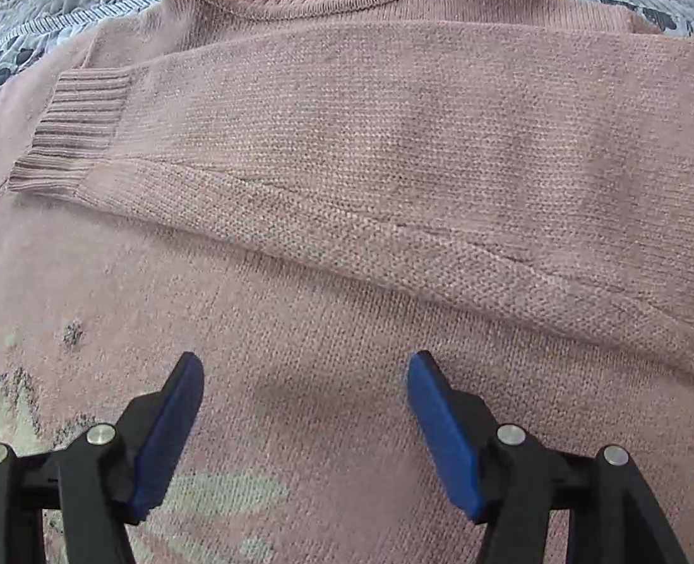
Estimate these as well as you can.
[request] Out of the spot at pixel (389, 367) and the spot at pixel (240, 160), which is closer in?
[reply] spot at pixel (389, 367)
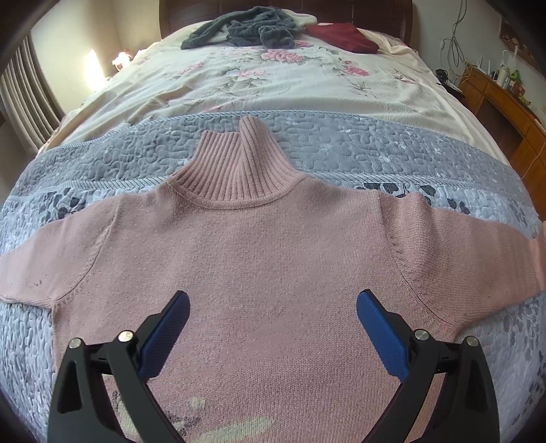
[request] Out of the spot at pixel (136, 130) and the spot at pixel (325, 225), which is closer in?
[reply] spot at pixel (325, 225)
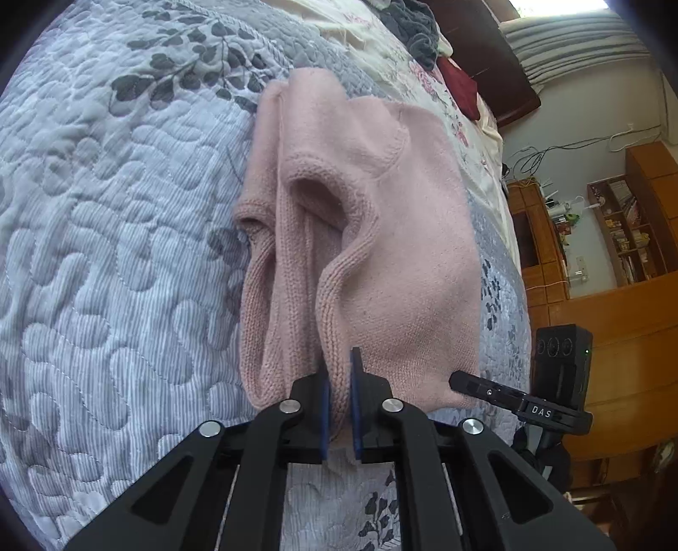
[request] Out of the spot at pixel (441, 142) and the spot at pixel (145, 438), which is closer in?
[reply] spot at pixel (145, 438)
